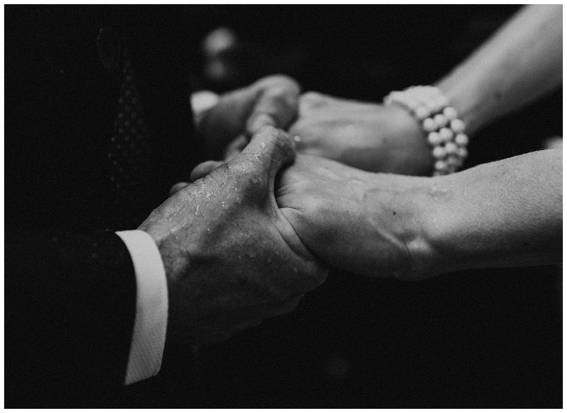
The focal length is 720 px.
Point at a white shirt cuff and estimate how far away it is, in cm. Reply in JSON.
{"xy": [147, 307], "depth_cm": 37.1}
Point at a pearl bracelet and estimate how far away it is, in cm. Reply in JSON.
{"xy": [436, 124], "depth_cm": 53.0}
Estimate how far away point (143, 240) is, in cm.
38.0
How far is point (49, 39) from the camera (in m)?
0.37
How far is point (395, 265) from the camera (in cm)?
44.0
